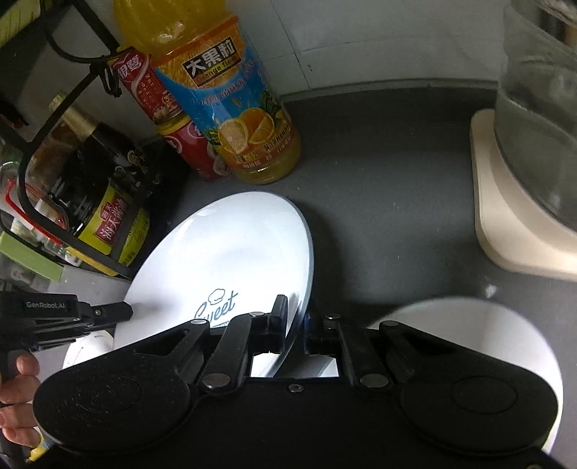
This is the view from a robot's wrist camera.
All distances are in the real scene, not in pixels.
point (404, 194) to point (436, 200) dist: 2.8 centimeters
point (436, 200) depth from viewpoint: 19.7 centimeters
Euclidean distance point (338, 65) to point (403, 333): 24.2 centimeters
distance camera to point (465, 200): 18.8 centimeters
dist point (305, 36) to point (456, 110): 16.4 centimeters
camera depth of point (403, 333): 8.0 centimeters
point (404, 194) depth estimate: 21.0 centimeters
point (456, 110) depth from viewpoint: 21.3 centimeters
